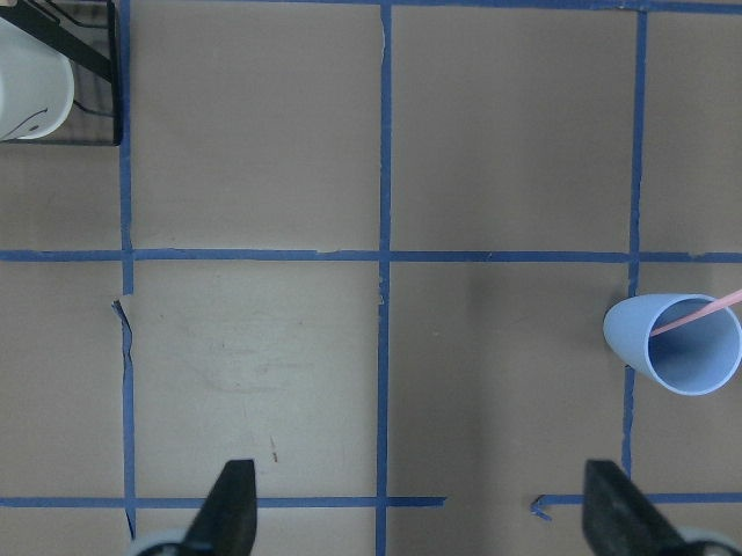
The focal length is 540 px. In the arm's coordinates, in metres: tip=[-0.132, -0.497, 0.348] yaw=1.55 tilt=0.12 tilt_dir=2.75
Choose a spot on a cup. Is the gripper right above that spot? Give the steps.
Cup: pixel (693, 358)
Going straight down, the gripper lands at: (375, 339)
Offset right in the image ≈ 0.275 m
Offset up in the image ≈ -0.017 m
Image right, in the arm's axes = (cos(yaw), sin(yaw)) = (cos(1.55), sin(1.55)) = (0.021, 1.000)
Image up, in the arm's axes = (-sin(yaw), cos(yaw)) = (-1.000, 0.021)
Move = offset right × image right + offset up × image up = 0.275 × (0.021, 1.000) + (-0.017) × (-1.000, 0.021) = (0.023, 0.275) m
New position = tip + move = (-0.132, -0.497) + (0.023, 0.275) = (-0.109, -0.222) m
Length of the move = √(0.023² + 0.275²) = 0.276 m
Lined up (within 0.02 m)? 0.276 ≥ 0.02, so no
